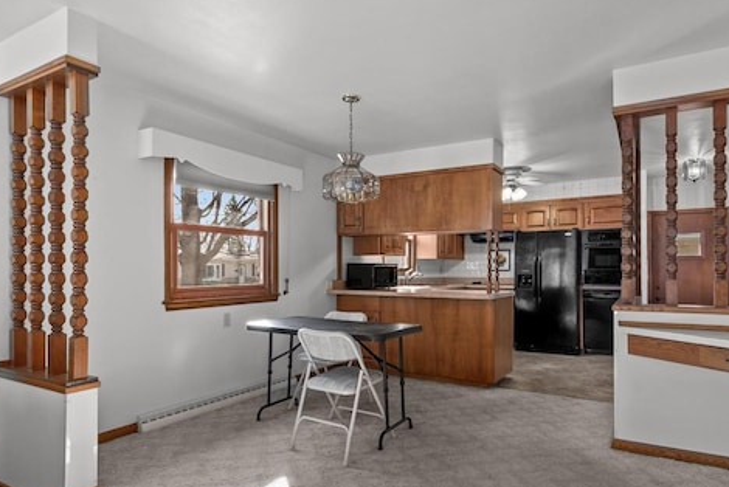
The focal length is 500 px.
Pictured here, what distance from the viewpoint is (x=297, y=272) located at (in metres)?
5.13

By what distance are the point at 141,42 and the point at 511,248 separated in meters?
6.03

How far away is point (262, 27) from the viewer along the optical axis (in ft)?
8.77

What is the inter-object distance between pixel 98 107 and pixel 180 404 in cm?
222

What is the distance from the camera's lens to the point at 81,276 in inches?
102

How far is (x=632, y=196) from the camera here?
10.0 ft

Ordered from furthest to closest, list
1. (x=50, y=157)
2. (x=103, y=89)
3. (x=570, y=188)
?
(x=570, y=188)
(x=103, y=89)
(x=50, y=157)

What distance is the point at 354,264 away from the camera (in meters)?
5.65

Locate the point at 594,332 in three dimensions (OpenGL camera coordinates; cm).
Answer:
(307, -119, -643)

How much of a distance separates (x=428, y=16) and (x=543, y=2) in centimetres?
55

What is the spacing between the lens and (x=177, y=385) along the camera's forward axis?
394cm

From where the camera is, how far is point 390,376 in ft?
16.7

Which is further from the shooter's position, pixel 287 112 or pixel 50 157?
pixel 287 112

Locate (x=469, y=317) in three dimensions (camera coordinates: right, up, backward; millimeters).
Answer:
(1029, -720, -4795)

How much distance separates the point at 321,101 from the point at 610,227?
4.55 metres

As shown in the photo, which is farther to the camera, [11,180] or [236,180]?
[236,180]

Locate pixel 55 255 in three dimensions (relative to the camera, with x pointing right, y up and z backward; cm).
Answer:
(-153, -6, -260)

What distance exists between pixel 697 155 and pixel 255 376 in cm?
512

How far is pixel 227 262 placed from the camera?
4522mm

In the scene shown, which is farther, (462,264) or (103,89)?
(462,264)

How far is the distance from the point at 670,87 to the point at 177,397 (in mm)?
4043

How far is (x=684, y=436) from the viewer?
2.86 metres

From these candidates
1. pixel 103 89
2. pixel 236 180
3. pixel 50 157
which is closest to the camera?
pixel 50 157
